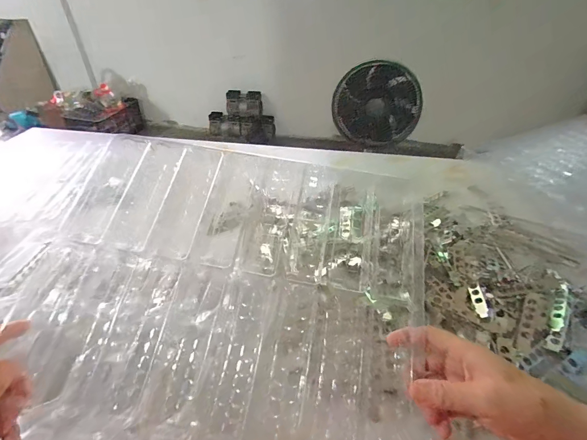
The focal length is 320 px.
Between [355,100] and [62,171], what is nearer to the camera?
[62,171]

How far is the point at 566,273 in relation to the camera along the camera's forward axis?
0.659m

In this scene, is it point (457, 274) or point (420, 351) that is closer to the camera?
point (420, 351)

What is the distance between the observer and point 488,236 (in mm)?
686

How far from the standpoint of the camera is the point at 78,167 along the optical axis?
1014 mm

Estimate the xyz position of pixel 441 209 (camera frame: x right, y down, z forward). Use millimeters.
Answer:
(366, -26, 781)

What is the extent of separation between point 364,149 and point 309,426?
130.2cm

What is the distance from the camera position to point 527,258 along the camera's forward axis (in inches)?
26.96

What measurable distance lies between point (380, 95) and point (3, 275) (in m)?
1.320

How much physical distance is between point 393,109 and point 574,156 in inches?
27.03

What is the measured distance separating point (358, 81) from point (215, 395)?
1331 millimetres

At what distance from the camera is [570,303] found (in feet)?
1.896

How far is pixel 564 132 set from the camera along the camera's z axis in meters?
0.775

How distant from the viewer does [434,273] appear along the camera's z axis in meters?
0.606

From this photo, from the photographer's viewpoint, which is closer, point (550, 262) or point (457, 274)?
point (457, 274)

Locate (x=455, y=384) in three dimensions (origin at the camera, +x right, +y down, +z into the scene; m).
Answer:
(0.153, 0.156, 0.299)

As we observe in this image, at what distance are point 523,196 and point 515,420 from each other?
719 mm

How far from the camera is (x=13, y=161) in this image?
1.015 metres

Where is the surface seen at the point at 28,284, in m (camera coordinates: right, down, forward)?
(-0.442, 0.107, 0.527)

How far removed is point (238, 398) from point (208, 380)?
37 millimetres

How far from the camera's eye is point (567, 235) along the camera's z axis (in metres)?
0.776

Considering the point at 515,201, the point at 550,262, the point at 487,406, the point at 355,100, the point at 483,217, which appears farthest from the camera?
the point at 355,100

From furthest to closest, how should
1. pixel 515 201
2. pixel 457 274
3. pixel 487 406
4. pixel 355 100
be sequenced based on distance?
pixel 355 100
pixel 515 201
pixel 457 274
pixel 487 406
